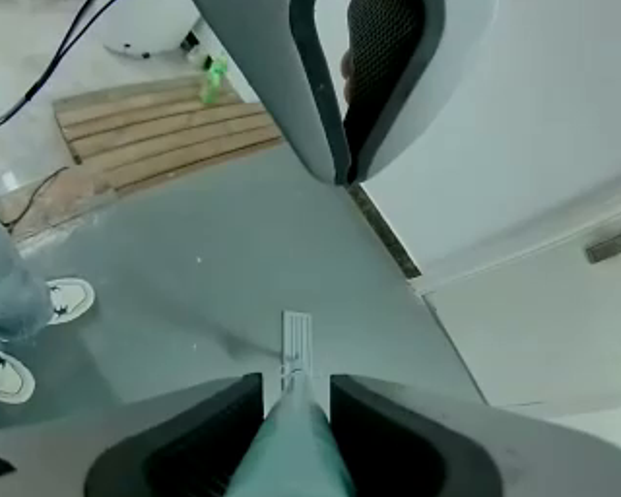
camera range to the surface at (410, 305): 1.62 metres
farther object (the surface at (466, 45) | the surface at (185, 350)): the surface at (185, 350)
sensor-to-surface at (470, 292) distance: 1.52 metres
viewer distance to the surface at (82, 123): 1.07 metres
